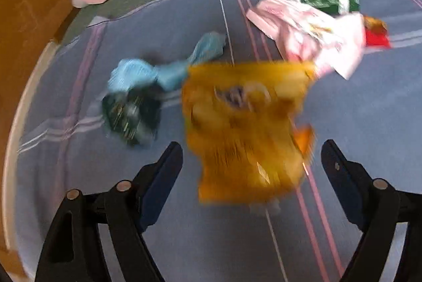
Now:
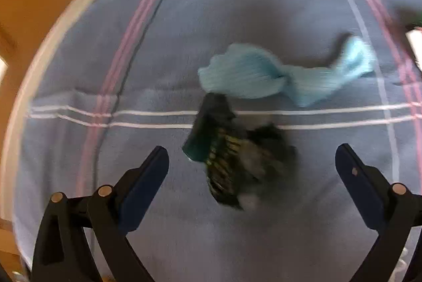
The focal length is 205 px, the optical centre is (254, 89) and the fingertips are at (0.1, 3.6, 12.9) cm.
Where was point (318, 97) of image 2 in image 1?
[178, 81]
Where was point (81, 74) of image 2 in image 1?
[53, 107]
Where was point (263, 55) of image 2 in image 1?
[137, 63]
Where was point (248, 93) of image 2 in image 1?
[135, 88]
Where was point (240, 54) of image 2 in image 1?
[125, 66]
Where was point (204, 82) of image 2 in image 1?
[110, 87]
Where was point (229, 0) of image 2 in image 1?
[140, 33]
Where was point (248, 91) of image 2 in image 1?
[135, 87]
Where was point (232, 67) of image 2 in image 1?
[123, 75]
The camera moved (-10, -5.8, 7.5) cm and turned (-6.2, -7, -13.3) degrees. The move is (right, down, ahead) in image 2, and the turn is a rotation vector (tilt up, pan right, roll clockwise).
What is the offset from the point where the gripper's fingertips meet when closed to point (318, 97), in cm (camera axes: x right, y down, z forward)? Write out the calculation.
Match in image 1: (178, 81)
Lens distortion: small
With the camera's turn undone = (178, 81) rotated by (6.2, 7, 13.3) degrees = (211, 45)
Parallax in x = 211 − 318 = -107 px
Pixels from centre = 211 − 254 = -43 px
Depth = (focal length × move right − pixels from centre × move ahead) / parallax = (205 × (-10) − (-43) × 7.5) / (-107) = (-2050 − (-322.5)) / (-107) = -1727.5 / (-107) = 16.1 cm
Right of the camera ≈ 5.2 cm
Down from the camera ≈ 0.7 cm
Offset = (right, down, depth) − fingertips = (5.2, 0.7, 16.1) − (0.1, 3.6, 12.9) = (5.1, -2.9, 3.2) cm
Between the fingers? no
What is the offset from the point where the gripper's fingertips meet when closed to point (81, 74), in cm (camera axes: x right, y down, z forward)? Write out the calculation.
Match in image 1: (53, 107)
Lens distortion: too large to triangulate
Depth by eye ≈ 21.6 cm
Right of the camera ≈ -24.9 cm
Down from the camera ≈ -2.1 cm
Offset = (right, down, depth) − fingertips = (-24.9, -2.1, 21.6) − (0.1, 3.6, 12.9) = (-25.0, -5.7, 8.7) cm
Between the fingers? no
